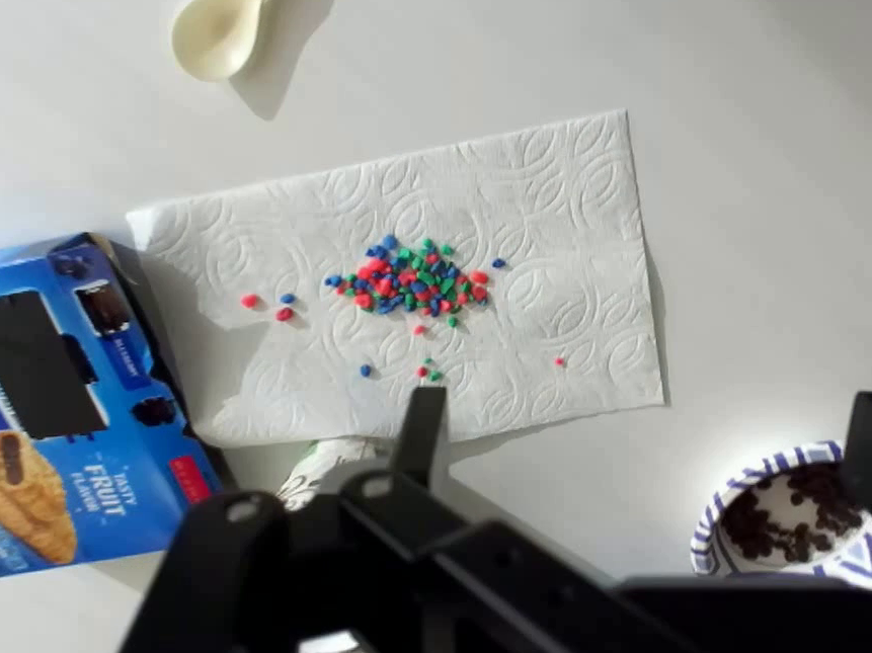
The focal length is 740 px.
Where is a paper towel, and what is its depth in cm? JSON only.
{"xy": [560, 192], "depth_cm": 40.6}
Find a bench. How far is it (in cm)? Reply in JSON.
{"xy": [814, 224], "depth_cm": 41.1}
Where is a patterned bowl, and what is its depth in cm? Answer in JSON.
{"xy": [866, 558], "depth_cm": 49.6}
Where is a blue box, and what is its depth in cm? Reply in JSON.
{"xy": [121, 445], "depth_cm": 43.6}
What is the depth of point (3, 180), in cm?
40.9
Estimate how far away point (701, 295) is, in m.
0.43
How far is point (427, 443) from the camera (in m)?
0.13
